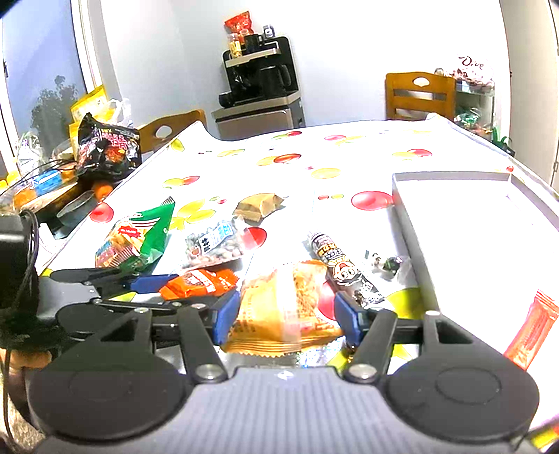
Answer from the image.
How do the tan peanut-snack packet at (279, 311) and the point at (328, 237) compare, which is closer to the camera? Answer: tan peanut-snack packet at (279, 311)
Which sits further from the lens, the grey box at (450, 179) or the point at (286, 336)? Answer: grey box at (450, 179)
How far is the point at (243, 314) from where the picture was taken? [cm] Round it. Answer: 12
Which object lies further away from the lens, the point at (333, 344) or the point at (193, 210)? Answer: point at (193, 210)
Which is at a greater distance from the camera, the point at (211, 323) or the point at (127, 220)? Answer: point at (127, 220)
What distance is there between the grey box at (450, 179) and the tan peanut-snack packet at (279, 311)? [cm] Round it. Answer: 30
